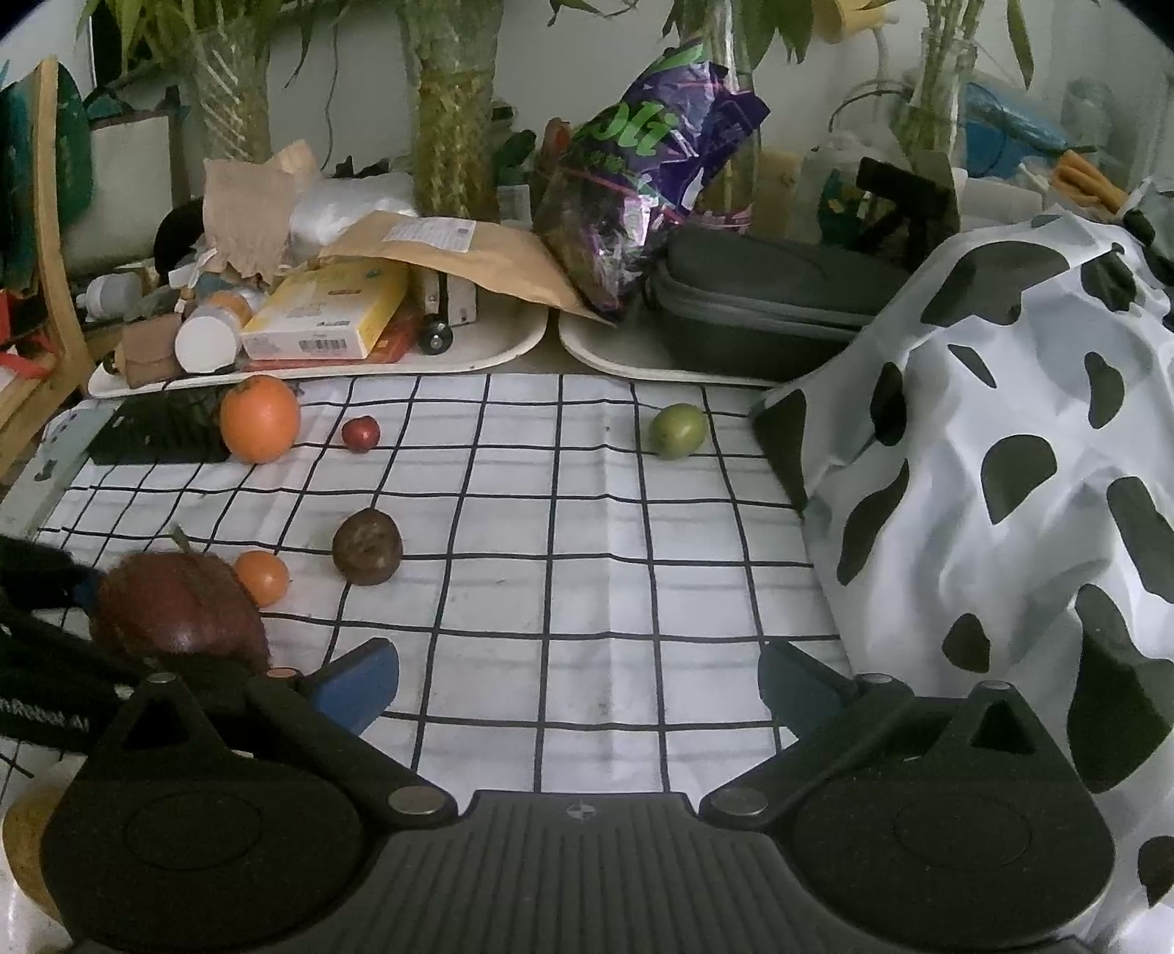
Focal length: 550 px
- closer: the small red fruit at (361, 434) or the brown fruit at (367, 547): brown fruit
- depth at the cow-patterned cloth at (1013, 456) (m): 0.194
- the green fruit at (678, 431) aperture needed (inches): 1.3
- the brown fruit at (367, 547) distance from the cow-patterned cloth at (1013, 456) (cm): 29.8
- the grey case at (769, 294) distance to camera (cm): 28.8
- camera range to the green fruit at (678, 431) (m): 0.285
